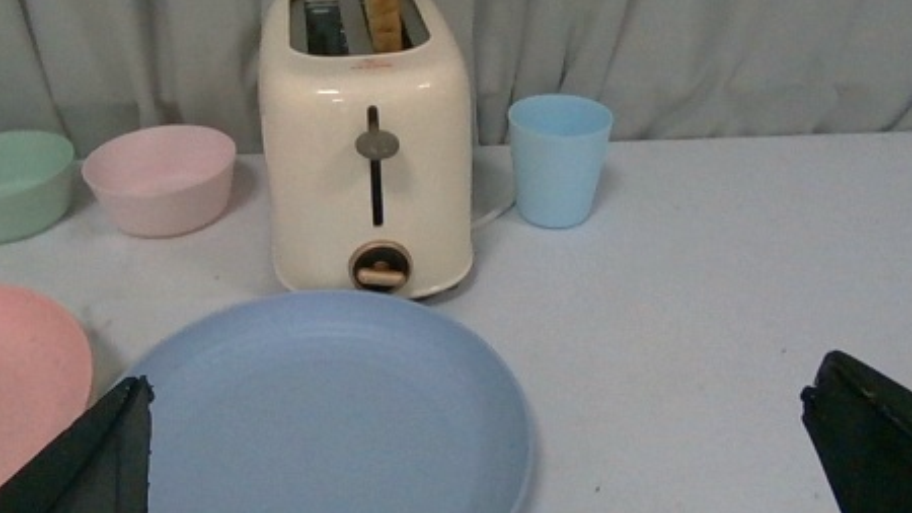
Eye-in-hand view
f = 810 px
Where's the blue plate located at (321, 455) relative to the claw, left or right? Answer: Left
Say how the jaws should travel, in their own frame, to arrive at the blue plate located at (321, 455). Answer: 0.041 m left; 0.262 m down; 0.227 m forward
